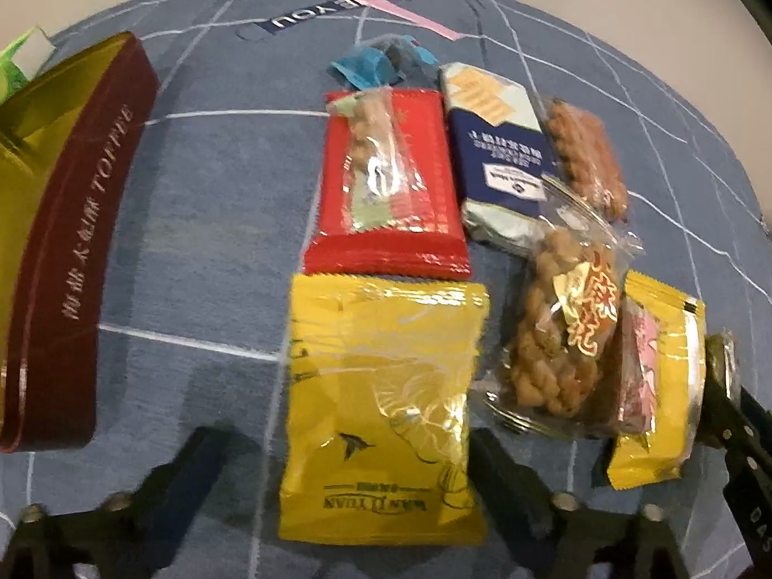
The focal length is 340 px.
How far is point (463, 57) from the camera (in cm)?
16.6
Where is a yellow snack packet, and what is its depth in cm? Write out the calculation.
Position in the image: (380, 353)
Edge pixels: (289, 409), (467, 411)
Span in the image = √((467 − 289)² + (411 − 409)²) = 178 px
Actual span ≈ 5.6 cm
Depth = focal length × actual span ÷ span in the image = 340 × 5.6 ÷ 178 = 10.7 cm
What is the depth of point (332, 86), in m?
0.157
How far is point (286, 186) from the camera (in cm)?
14.1
